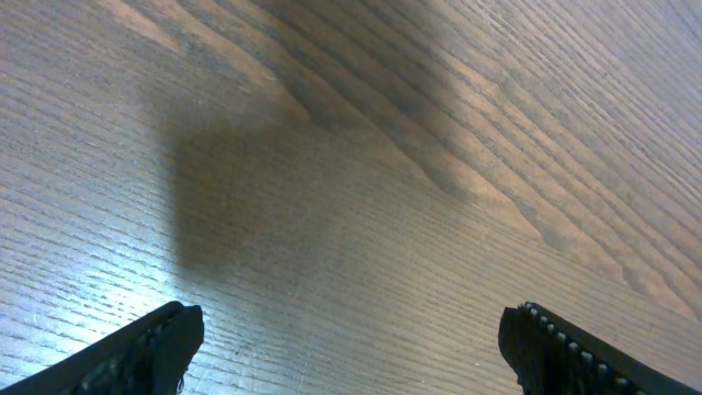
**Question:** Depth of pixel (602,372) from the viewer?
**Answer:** The estimated depth of pixel (602,372) from the camera is 64 mm.

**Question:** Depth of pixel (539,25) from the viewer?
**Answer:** The estimated depth of pixel (539,25) from the camera is 214 mm.

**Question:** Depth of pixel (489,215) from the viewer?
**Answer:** The estimated depth of pixel (489,215) from the camera is 207 mm.

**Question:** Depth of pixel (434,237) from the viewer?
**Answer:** The estimated depth of pixel (434,237) from the camera is 195 mm.

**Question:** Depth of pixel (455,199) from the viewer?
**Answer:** The estimated depth of pixel (455,199) from the camera is 199 mm.

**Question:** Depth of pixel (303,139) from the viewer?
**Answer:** The estimated depth of pixel (303,139) from the camera is 169 mm.

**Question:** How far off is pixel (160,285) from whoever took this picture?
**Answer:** The distance between the camera and pixel (160,285) comes out to 151 mm.

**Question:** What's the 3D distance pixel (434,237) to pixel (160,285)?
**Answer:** The segment joining pixel (434,237) and pixel (160,285) has a length of 135 mm.

